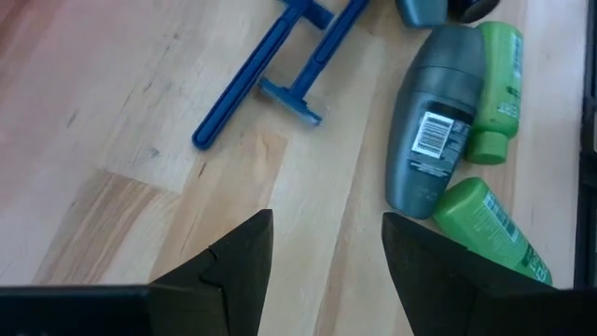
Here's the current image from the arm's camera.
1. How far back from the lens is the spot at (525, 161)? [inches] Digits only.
8.7
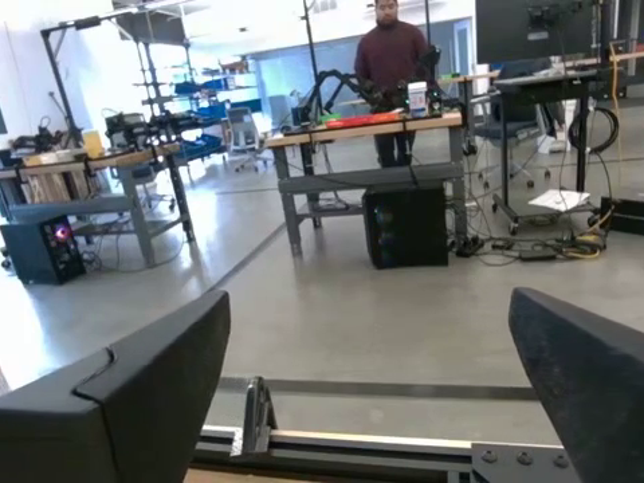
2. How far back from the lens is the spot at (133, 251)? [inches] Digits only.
128.4
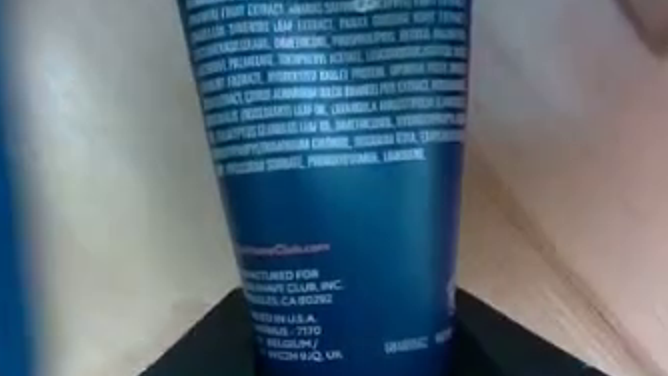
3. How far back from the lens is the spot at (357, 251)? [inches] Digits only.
3.0
